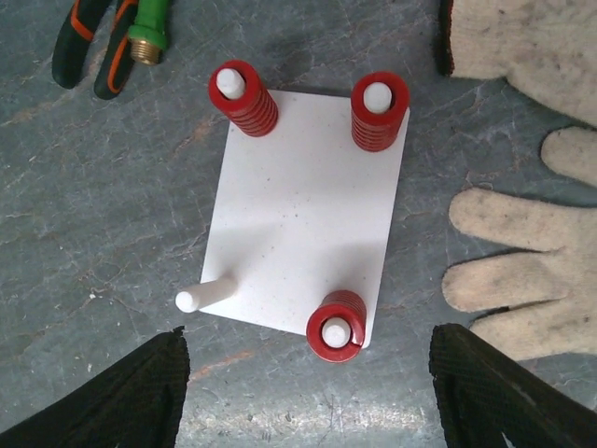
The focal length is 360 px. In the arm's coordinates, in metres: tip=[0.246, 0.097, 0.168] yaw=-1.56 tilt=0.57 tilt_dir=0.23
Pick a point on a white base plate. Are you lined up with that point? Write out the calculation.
White base plate: pixel (299, 232)
Spot straight below the gripper: (326, 302)
Gap right in the image ≈ -0.022 m
Gap up in the image ≈ 0.039 m
Image right, in the arm's axes = (cos(yaw), sin(yaw)) = (cos(-1.56), sin(-1.56)) = (0.011, -1.000)
Image up, in the arm's axes = (-sin(yaw), cos(yaw)) = (1.000, 0.011)
Move = gap right * image right + gap up * image up = -0.022 * (0.011, -1.000) + 0.039 * (1.000, 0.011) = (0.039, 0.022) m
New position = tip + move = (0.246, 0.097) + (0.039, 0.022) = (0.285, 0.119) m
Distance to move = sqrt(0.039^2 + 0.022^2) = 0.045 m
Lined up (within 0.02 m)? 0.045 >= 0.02, so no
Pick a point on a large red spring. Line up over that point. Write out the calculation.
Large red spring: pixel (254, 112)
Spot straight below the gripper: (326, 302)
Gap right in the image ≈ -0.041 m
Gap up in the image ≈ 0.107 m
Image right, in the arm's axes = (cos(yaw), sin(yaw)) = (cos(-1.56), sin(-1.56)) = (0.011, -1.000)
Image up, in the arm's axes = (-sin(yaw), cos(yaw)) = (1.000, 0.011)
Move = gap right * image right + gap up * image up = -0.041 * (0.011, -1.000) + 0.107 * (1.000, 0.011) = (0.107, 0.042) m
New position = tip + move = (0.246, 0.097) + (0.107, 0.042) = (0.353, 0.139) m
Distance to move = sqrt(0.107^2 + 0.042^2) = 0.115 m
Lined up before the move (within 0.02 m)? 0.115 >= 0.02, so no
